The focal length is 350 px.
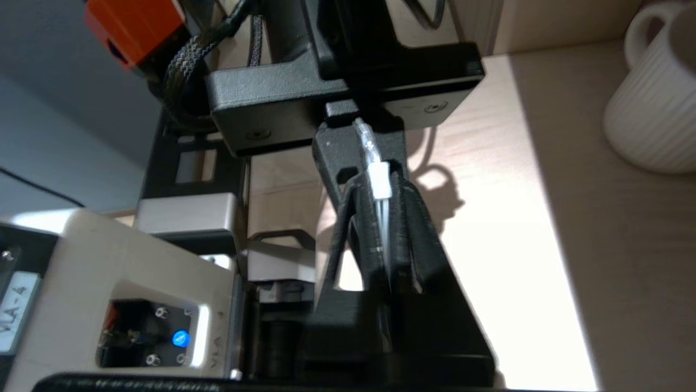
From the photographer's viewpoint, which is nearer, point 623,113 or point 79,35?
point 623,113

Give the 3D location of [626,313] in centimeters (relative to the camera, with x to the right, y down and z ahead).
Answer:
(20.2, 8.6, 25.3)

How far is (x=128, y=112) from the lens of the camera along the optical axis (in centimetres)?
96.8

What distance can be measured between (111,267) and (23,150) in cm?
99.2

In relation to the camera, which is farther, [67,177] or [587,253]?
[67,177]

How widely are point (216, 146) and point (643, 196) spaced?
20.27 inches

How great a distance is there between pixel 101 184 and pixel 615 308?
1337mm

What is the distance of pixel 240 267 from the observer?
469 millimetres

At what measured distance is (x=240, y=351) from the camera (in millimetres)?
434

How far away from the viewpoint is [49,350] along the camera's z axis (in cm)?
20.1

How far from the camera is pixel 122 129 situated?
0.996 meters

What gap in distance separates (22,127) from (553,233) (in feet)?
3.803

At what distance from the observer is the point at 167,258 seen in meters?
0.319

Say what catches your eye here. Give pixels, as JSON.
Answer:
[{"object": "white zip slider", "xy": [379, 179]}]

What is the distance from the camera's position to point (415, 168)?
339 mm

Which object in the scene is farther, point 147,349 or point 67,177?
point 67,177

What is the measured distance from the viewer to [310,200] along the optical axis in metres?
1.259

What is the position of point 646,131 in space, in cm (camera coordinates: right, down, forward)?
(23.1, -5.0, 27.0)
